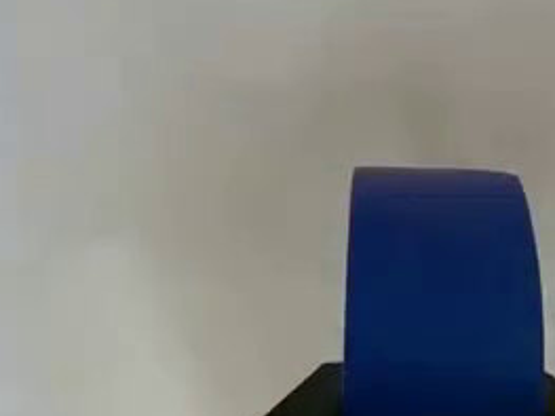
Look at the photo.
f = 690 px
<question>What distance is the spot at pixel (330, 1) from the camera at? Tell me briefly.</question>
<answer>The camera is 16.3 cm from the spot at pixel (330, 1).</answer>
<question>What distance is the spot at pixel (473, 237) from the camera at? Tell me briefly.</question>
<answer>The camera is 8.9 cm from the spot at pixel (473, 237).</answer>
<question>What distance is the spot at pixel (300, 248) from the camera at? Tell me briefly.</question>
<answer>The camera is 18.5 cm from the spot at pixel (300, 248).</answer>
